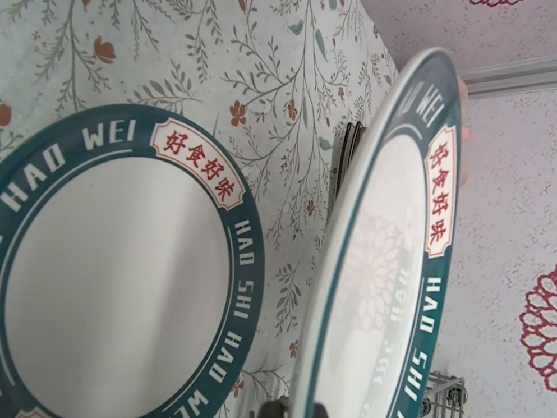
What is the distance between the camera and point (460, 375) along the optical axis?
59.3 centimetres

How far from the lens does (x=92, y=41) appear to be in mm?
200

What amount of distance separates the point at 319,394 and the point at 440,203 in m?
0.12

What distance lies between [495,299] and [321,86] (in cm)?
44.6

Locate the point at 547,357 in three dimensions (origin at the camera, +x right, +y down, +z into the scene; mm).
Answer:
(397, 205, 537)

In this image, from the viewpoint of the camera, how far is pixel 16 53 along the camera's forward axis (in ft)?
0.57

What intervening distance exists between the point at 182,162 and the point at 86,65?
0.219 ft

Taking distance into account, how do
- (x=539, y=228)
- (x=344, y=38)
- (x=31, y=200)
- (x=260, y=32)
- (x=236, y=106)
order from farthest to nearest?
(x=539, y=228), (x=344, y=38), (x=260, y=32), (x=236, y=106), (x=31, y=200)

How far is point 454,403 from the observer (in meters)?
0.57

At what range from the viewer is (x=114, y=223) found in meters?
0.20

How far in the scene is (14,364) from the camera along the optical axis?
0.533ft

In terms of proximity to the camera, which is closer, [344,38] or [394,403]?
[394,403]

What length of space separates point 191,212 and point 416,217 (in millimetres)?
135

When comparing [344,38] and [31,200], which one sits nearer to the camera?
[31,200]

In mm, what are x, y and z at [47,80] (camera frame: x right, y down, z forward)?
(-109, -57, 183)

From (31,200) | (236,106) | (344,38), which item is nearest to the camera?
(31,200)

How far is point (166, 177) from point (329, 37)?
26.6 cm

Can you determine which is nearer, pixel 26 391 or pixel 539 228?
pixel 26 391

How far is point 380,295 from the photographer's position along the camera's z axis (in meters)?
0.18

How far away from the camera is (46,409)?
17.2cm

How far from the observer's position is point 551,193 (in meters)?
0.58

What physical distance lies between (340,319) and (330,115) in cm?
29.9

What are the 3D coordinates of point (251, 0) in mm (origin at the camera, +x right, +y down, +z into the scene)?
(-20, -155, 301)
